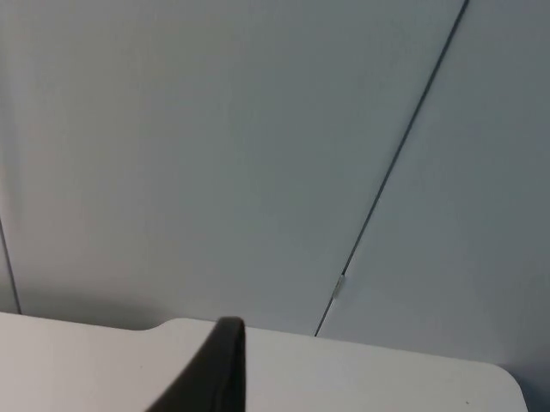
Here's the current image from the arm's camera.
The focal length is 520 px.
> Guess how far the grey partition wall @ [216, 155] is from the lens.
20.7 inches
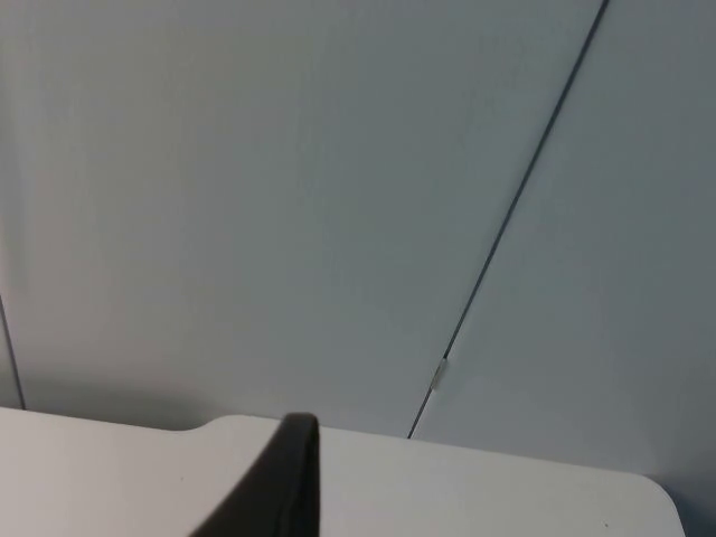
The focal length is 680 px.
> Guess how far the grey partition wall @ [336, 167] is from the lens.
19.7 inches
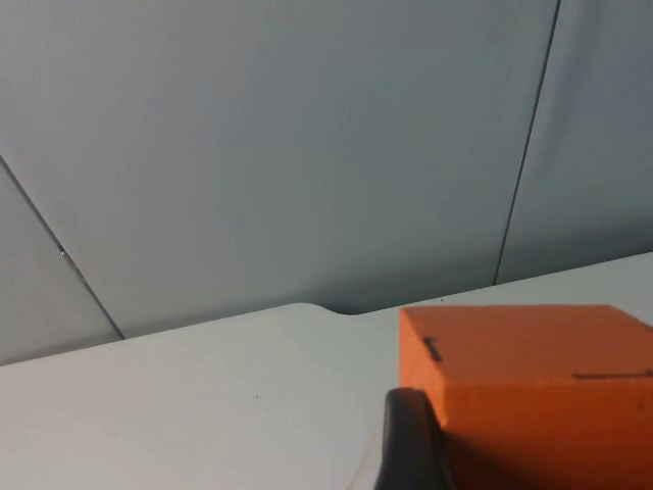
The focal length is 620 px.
> Guess how far the grey wall @ [255, 153] is from the lens.
19.4 inches
